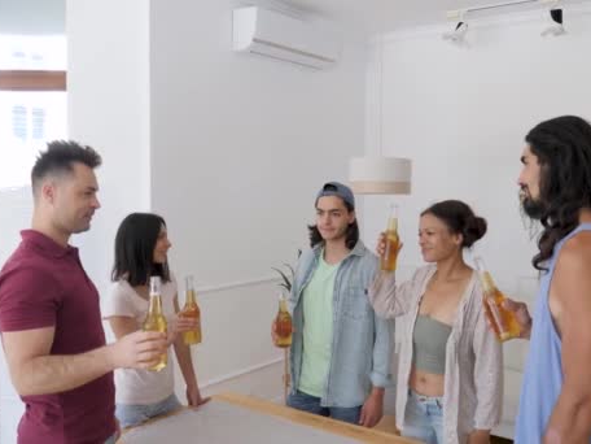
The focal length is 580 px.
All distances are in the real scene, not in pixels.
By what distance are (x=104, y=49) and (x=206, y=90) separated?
573mm

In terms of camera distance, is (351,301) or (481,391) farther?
(351,301)

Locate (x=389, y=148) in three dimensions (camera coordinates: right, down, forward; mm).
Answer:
(771, -600, 4686)

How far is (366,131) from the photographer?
4800 mm

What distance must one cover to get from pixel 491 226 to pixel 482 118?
0.80 meters

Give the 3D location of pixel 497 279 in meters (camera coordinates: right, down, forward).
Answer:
(1.45, 0.42, 4.08)

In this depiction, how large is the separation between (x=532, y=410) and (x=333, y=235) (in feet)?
3.88

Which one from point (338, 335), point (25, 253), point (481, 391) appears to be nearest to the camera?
point (25, 253)

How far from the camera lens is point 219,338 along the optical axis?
11.4ft

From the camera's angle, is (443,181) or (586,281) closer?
(586,281)

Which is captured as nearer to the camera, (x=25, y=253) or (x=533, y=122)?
(x=25, y=253)

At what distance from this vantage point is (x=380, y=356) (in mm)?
2254

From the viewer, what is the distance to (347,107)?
15.0ft

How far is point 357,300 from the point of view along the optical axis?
228cm

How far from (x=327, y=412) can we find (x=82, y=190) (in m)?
1.33

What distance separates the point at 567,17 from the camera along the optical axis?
3.80 meters

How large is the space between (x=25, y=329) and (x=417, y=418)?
1339mm

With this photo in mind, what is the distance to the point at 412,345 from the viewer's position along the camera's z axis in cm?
207

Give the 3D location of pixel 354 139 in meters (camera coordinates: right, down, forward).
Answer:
(0.48, -0.67, 4.69)

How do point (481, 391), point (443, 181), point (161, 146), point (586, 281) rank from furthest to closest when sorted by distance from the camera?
point (443, 181) → point (161, 146) → point (481, 391) → point (586, 281)

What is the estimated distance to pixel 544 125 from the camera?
4.25ft

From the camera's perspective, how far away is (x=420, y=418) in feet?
6.65

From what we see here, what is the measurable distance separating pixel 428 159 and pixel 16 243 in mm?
2925
